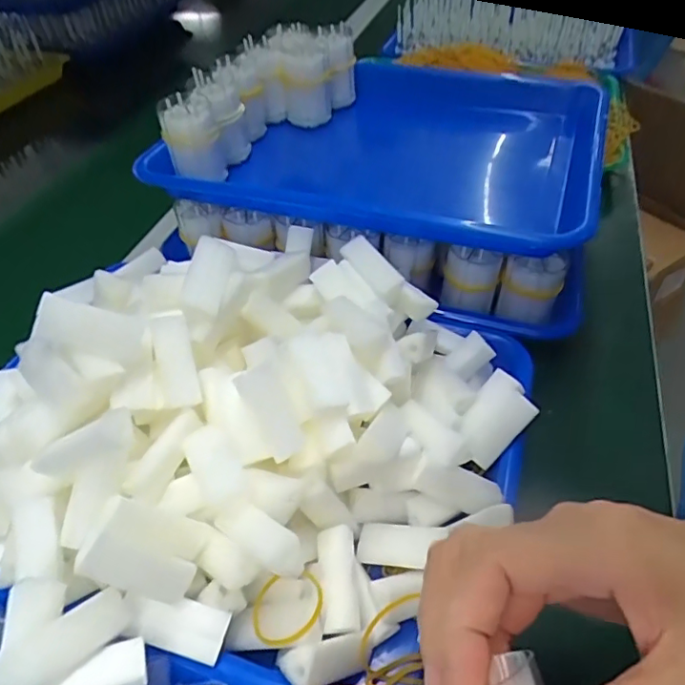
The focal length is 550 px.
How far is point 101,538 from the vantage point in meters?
0.21

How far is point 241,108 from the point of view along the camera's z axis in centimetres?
43.5

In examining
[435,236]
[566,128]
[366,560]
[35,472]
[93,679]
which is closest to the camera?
[93,679]

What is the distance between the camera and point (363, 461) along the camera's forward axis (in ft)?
0.88

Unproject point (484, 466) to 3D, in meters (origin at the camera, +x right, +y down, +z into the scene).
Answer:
(0.079, 0.069, 0.308)

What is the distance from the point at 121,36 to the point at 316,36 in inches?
22.01

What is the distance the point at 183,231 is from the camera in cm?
43.0

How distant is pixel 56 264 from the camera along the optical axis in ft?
3.09

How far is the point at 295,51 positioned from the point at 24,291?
71.7 centimetres

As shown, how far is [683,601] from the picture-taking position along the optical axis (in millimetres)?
169

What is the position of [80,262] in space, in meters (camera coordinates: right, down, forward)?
(-0.447, -0.136, 0.945)

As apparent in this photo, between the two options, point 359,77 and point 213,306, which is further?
point 359,77

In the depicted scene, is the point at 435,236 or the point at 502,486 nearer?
the point at 502,486

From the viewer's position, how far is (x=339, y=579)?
0.27 m

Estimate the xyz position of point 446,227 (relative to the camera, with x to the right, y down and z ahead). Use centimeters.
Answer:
(6.5, -7.2, 34.6)

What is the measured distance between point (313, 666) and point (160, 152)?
1.161 ft

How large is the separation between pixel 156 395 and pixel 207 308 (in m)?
0.05

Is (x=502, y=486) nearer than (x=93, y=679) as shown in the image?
No

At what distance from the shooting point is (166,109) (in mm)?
388

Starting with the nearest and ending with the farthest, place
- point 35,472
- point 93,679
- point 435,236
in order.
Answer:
point 93,679 < point 35,472 < point 435,236

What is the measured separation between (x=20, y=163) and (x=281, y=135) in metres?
0.50

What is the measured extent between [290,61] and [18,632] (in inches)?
17.24

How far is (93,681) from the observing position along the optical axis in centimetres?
20.5
